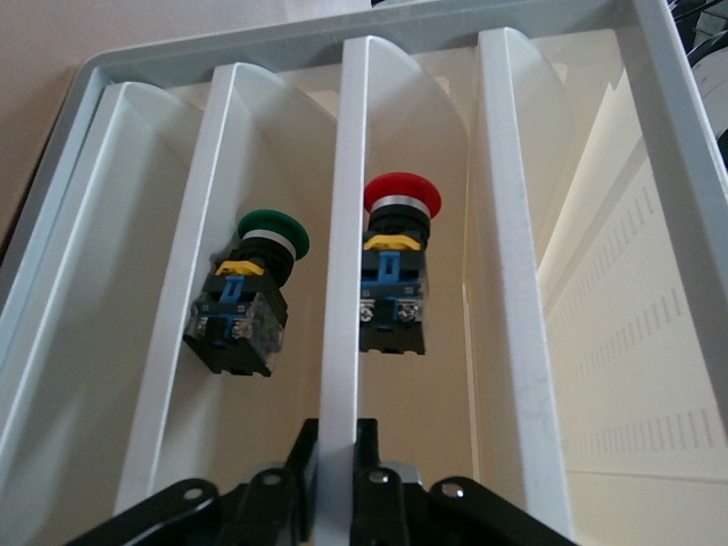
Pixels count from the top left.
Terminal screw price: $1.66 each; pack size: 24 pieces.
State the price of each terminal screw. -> Each terminal screw costs $1.66.
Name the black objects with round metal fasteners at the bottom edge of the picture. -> Gripper fingers
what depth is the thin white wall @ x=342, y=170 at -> 177 mm.
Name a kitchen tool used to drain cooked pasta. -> A colander
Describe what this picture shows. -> A black gripper reaches into a pale divided bin holding two push-button switches, one with a green cap and one with a red cap.
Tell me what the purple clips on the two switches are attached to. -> The clips are yellow and blue, not purple.
